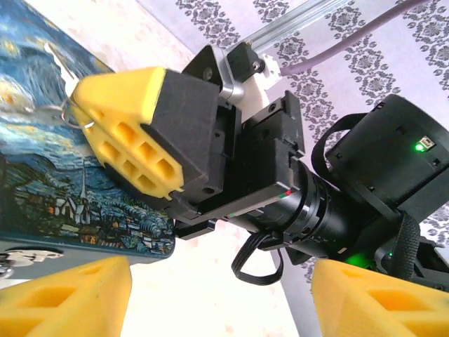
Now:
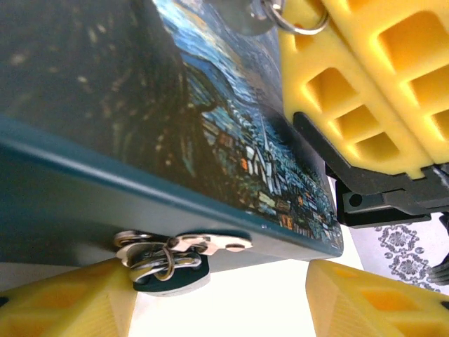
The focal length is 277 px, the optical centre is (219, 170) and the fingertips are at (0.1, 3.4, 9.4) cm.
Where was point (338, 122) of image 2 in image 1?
[124, 168]
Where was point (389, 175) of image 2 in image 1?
[159, 198]
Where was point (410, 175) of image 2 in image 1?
[167, 198]
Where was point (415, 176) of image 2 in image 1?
[169, 199]
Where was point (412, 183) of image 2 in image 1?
[170, 203]
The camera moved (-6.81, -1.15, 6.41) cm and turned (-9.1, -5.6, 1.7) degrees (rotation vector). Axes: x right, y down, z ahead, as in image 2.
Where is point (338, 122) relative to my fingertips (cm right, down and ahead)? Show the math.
Match in image 1: (124, 168)
Lens distortion: small
Without the rotation = (124, 168) rotated by (9.1, 5.6, -1.7) degrees = (152, 127)
Shift in x = 152 - 338 = -186 px
Pixels from centre = 152 - 219 = -67 px
Depth = (focal length · move right - pixels from centre · move ahead) / shift = (277 · (-6.81) - (-67) · 6.41) / (-186) = (-1886.37 - (-429.47)) / (-186) = -1456.9 / (-186) = 7.8 cm
Right of the camera = (x - centre x) · depth / focal length = (338 - 219) · 7.8 / 277 = 3.4 cm
Down from the camera = (y - centre y) · depth / focal length = (122 - 170) · 7.8 / 277 = -1.4 cm
Offset = (right, down, depth) - fingertips = (3.4, -1.4, 7.8) - (0.1, 3.4, 9.4) = (3.3, -4.8, -1.6) cm
Between the fingers? no
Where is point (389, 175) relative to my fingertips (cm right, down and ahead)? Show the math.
Match in image 1: (159, 198)
Lens distortion: small
Without the rotation = (159, 198) rotated by (9.1, 5.6, -1.7) degrees = (187, 155)
Shift in x = 187 - 389 = -202 px
Pixels from centre = 187 - 219 = -32 px
Depth = (focal length · move right - pixels from centre · move ahead) / shift = (277 · (-6.81) - (-32) · 6.41) / (-202) = (-1886.37 - (-205.12)) / (-202) = -1681.25 / (-202) = 8.3 cm
Right of the camera = (x - centre x) · depth / focal length = (389 - 219) · 8.3 / 277 = 5.1 cm
Down from the camera = (y - centre y) · depth / focal length = (175 - 170) · 8.3 / 277 = 0.1 cm
Offset = (right, down, depth) - fingertips = (5.1, 0.1, 8.3) - (0.1, 3.4, 9.4) = (5.0, -3.3, -1.1) cm
Between the fingers? no
